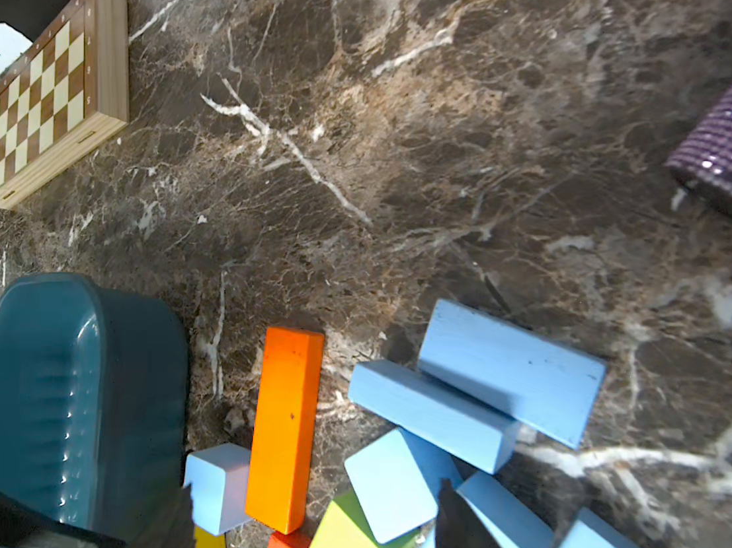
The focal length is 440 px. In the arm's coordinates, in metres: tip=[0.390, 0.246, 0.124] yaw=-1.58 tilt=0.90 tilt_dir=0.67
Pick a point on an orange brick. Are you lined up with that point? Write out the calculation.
Orange brick: at (291, 348)
Going straight down, the gripper lands at: (456, 441)
Error right in the picture ≈ -0.085 m
Error up in the picture ≈ 0.029 m
Picture right, in the arm's axes = (cos(yaw), sin(yaw)) = (cos(-1.58), sin(-1.58)) = (-0.009, -1.000)
Picture up, in the arm's axes = (-sin(yaw), cos(yaw)) = (1.000, -0.009)
Move = error right · picture right + error up · picture up = -0.085 · (-0.009, -1.000) + 0.029 · (1.000, -0.009) = (0.030, 0.085) m
Goal = tip + move = (0.390, 0.246) + (0.030, 0.085) = (0.420, 0.331) m
Distance to move = √(0.030² + 0.085²) = 0.090 m
Lined up (within 0.02 m)? 0.090 ≥ 0.02, so no
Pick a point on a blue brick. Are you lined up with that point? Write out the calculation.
Blue brick: at (521, 374)
Going straight down, the gripper lands at: (456, 441)
Error right in the picture ≈ 0.021 m
Error up in the picture ≈ 0.022 m
Picture right, in the arm's axes = (cos(yaw), sin(yaw)) = (cos(-1.58), sin(-1.58)) = (-0.009, -1.000)
Picture up, in the arm's axes = (-sin(yaw), cos(yaw)) = (1.000, -0.009)
Move = error right · picture right + error up · picture up = 0.021 · (-0.009, -1.000) + 0.022 · (1.000, -0.009) = (0.022, -0.021) m
Goal = tip + move = (0.390, 0.246) + (0.022, -0.021) = (0.412, 0.225) m
Distance to move = √(0.022² + (-0.021)²) = 0.030 m
Lined up (within 0.02 m)? 0.030 ≥ 0.02, so no
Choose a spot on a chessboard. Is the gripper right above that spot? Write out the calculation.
Chessboard: at (53, 106)
Going straight down, the gripper lands at: (456, 441)
Error right in the picture ≈ -0.339 m
Error up in the picture ≈ 0.221 m
Picture right, in the arm's axes = (cos(yaw), sin(yaw)) = (cos(-1.58), sin(-1.58)) = (-0.009, -1.000)
Picture up, in the arm's axes = (-sin(yaw), cos(yaw)) = (1.000, -0.009)
Move = error right · picture right + error up · picture up = -0.339 · (-0.009, -1.000) + 0.221 · (1.000, -0.009) = (0.224, 0.337) m
Goal = tip + move = (0.390, 0.246) + (0.224, 0.337) = (0.614, 0.583) m
Distance to move = √(0.224² + 0.337²) = 0.405 m
Lined up (within 0.02 m)? 0.405 ≥ 0.02, so no
